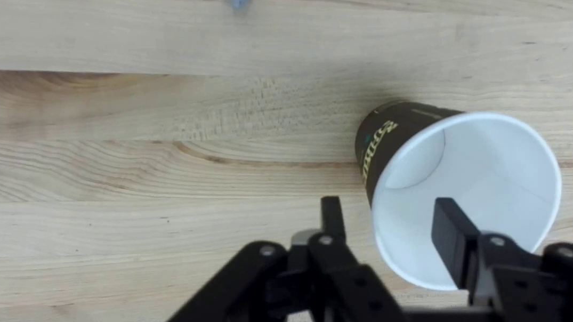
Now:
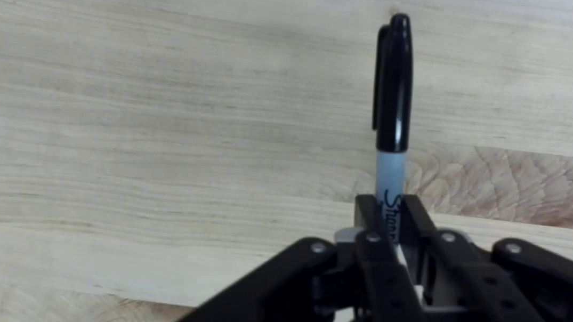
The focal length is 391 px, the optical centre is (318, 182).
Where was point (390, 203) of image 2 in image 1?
moved
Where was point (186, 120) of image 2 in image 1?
out of view
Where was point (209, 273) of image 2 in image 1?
[44, 23]
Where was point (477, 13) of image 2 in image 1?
out of view
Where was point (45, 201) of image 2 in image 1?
out of view
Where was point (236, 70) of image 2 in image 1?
out of view
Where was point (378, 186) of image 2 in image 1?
moved
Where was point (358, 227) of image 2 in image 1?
on the gripper
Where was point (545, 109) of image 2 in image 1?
out of view
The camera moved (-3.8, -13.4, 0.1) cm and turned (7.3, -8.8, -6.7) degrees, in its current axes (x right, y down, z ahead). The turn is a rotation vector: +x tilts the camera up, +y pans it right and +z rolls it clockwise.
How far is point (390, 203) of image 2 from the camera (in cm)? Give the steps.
Match in image 1: it moved, so can't triangulate
Depth ≈ 16.3 cm
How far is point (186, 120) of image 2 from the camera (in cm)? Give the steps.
Match in image 1: out of view, so can't triangulate
Depth ≈ 22.8 cm
